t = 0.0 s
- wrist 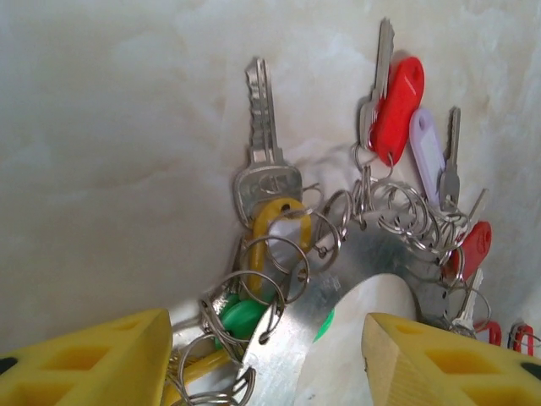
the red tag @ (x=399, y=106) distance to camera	13.6cm
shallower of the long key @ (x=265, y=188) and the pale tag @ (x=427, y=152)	the long key
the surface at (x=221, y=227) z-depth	10.4cm
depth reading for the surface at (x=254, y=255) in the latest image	10.6cm
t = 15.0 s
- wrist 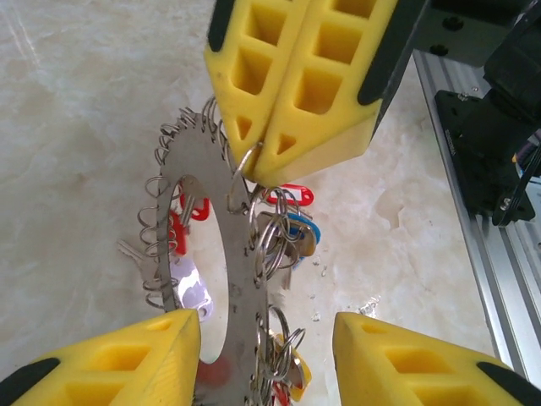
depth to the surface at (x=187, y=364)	8.1cm
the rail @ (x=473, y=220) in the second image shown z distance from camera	33.2cm
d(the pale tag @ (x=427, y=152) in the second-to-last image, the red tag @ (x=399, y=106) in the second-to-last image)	3.0cm
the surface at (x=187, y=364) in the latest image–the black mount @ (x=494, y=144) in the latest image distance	39.4cm
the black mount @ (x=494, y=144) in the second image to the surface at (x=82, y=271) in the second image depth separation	10.7cm
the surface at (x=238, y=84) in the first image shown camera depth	10.2cm
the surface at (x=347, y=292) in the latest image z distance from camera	26.7cm
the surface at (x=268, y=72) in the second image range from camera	8.7cm
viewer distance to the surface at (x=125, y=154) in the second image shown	31.4cm
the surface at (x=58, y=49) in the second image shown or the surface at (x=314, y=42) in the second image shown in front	the surface at (x=314, y=42) in the second image shown
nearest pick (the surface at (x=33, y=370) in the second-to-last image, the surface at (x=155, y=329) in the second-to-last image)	the surface at (x=33, y=370) in the second-to-last image
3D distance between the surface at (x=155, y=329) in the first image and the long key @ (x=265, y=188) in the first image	5.4cm
